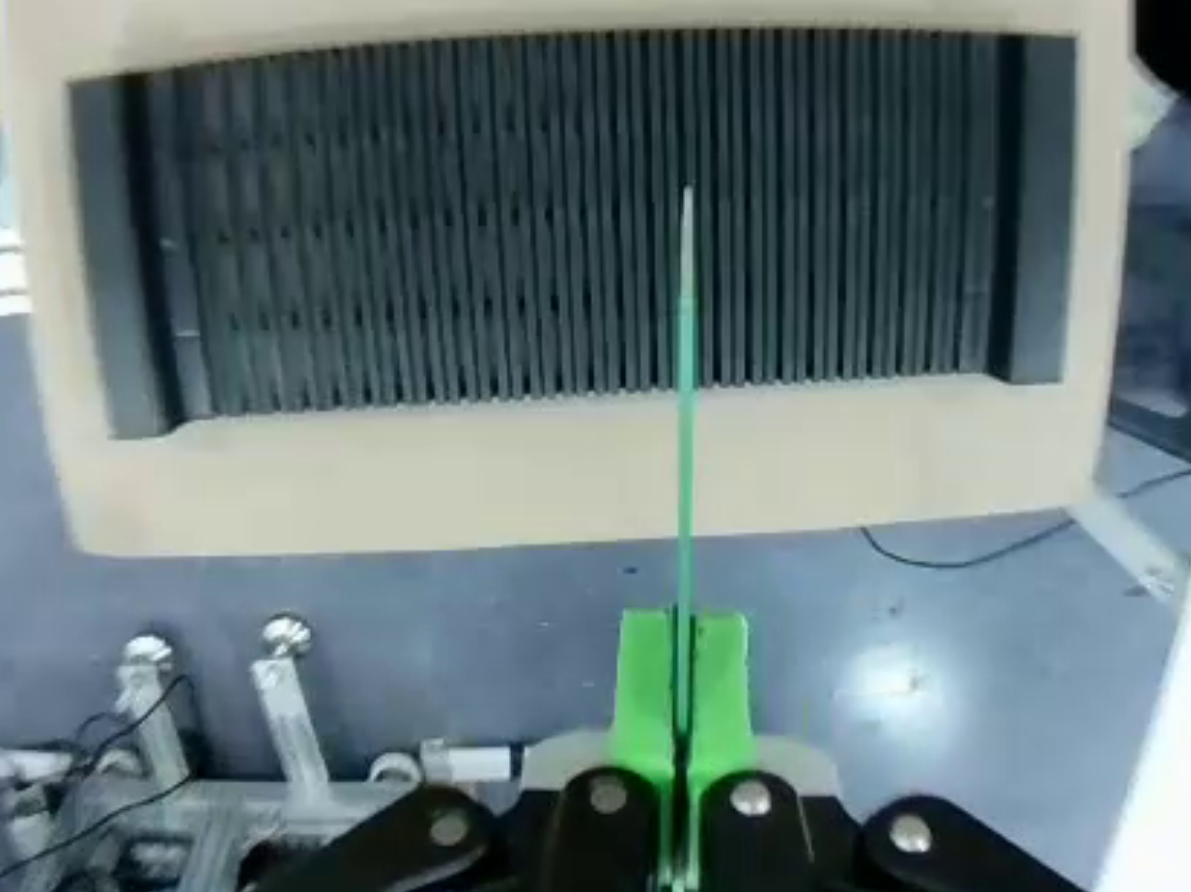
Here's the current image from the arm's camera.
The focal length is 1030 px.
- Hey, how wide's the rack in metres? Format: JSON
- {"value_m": 0.177}
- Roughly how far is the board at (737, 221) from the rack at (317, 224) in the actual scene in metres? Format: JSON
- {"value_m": 0.202}
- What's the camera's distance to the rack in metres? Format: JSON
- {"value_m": 0.472}
